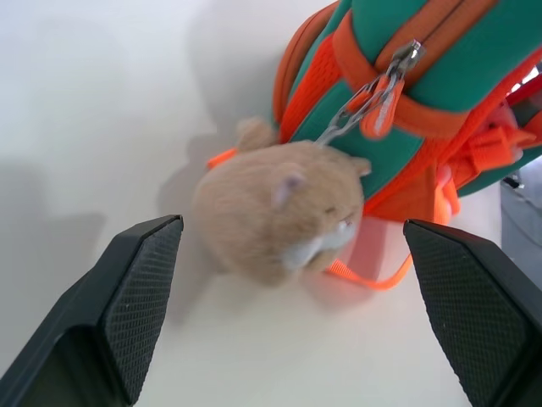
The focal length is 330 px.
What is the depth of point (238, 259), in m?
0.13
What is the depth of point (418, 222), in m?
0.10
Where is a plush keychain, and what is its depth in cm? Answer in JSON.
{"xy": [277, 209], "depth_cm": 12.5}
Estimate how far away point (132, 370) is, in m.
0.07
